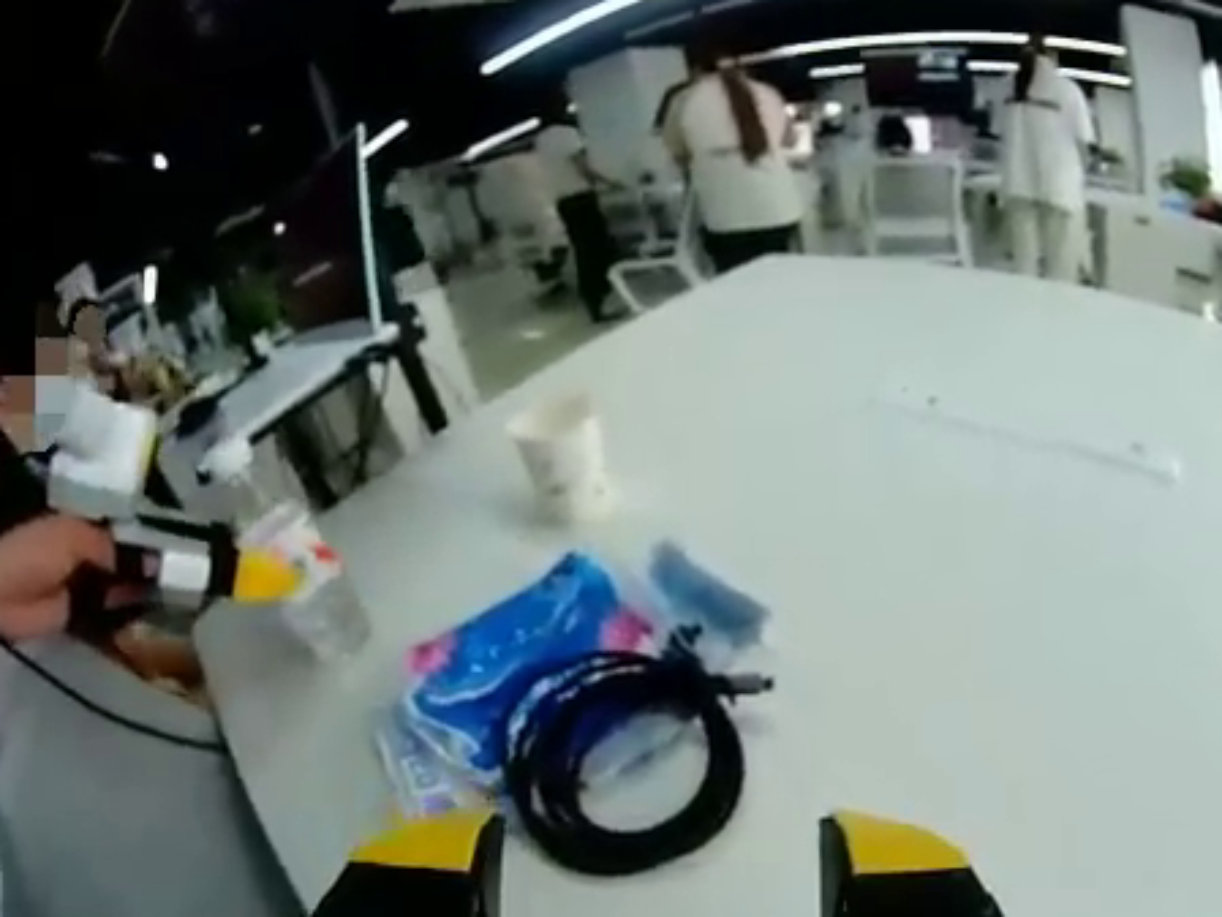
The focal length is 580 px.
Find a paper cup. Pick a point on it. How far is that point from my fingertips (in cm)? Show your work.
Where the fingertips would meet: at (693, 778), depth ~ 12.8 cm
Paper cup: at (545, 444), depth ~ 38.6 cm
Ahead = object depth - fingertip depth = 38.6 - 12.8 = 25.8 cm
Right of the fingertips ~ -7.9 cm
Down from the fingertips ~ -12.2 cm
Total distance = sqrt(ahead**2 + right**2 + down**2) = sqrt(25.8**2 + (-7.9)**2 + (-12.2)**2) = 29.6 cm
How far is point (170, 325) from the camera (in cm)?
300.4
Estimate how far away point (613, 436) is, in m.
0.540
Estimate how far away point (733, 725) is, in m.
0.250
